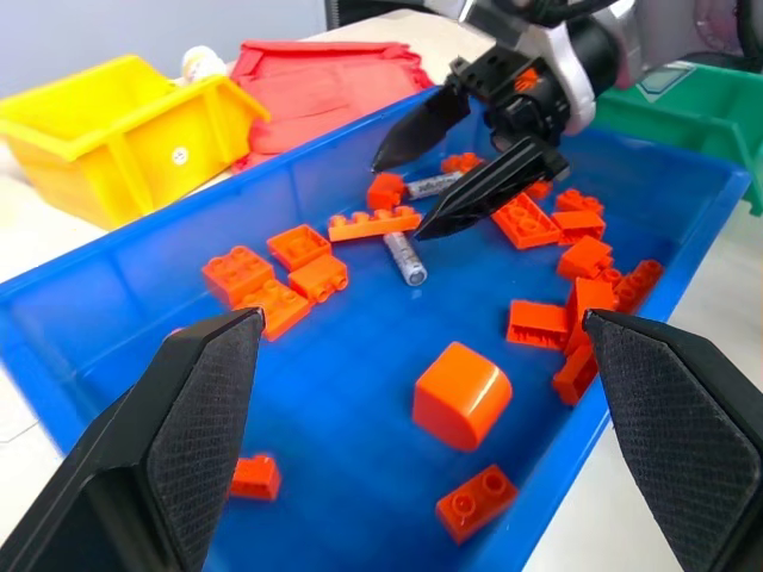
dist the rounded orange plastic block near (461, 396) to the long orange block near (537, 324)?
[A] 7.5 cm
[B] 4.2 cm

A

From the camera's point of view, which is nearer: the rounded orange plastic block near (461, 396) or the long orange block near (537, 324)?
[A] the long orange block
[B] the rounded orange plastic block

B

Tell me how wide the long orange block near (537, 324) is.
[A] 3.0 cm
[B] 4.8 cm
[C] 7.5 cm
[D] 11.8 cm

A

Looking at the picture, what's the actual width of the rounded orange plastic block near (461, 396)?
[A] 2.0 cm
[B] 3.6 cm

B

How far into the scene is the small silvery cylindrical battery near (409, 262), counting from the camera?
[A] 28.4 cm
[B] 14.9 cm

A

